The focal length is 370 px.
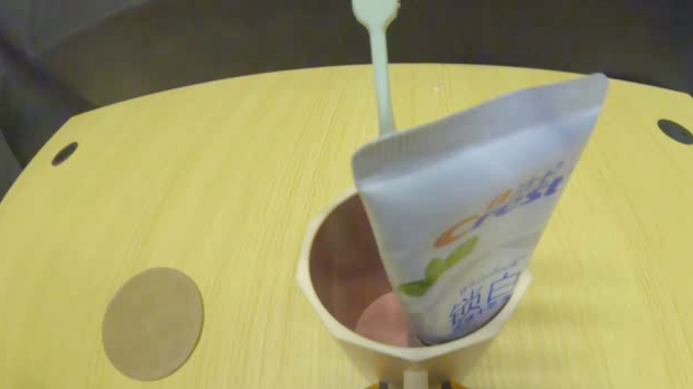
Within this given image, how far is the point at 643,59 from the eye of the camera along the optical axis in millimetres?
360

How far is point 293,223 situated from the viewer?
254 millimetres

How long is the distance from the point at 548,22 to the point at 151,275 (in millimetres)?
509

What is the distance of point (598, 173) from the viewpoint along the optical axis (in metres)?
0.260

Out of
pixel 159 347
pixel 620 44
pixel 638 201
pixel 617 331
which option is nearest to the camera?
pixel 617 331

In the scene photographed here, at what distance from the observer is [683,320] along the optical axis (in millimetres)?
150

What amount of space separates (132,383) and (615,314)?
308mm

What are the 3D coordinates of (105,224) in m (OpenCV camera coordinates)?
(-0.226, 0.017, 0.288)

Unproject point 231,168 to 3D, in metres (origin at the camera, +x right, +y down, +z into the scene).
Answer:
(-0.101, -0.029, 0.313)

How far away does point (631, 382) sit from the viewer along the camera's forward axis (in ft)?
0.432

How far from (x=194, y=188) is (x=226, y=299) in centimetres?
13.0

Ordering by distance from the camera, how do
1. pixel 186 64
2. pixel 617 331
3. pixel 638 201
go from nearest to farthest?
pixel 617 331 < pixel 638 201 < pixel 186 64

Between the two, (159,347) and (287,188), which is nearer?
(159,347)

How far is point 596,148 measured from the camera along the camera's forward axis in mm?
287

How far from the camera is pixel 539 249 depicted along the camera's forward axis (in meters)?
0.212

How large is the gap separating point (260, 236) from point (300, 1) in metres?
0.344

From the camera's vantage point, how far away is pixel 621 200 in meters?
0.235

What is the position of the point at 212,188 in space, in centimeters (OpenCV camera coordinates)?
(-11.3, -1.0, 29.6)

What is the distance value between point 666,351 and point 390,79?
400mm

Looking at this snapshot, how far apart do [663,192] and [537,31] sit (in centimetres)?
27.7

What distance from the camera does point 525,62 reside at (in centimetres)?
42.3

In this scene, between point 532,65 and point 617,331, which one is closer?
point 617,331

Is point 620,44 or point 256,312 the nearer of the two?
point 256,312
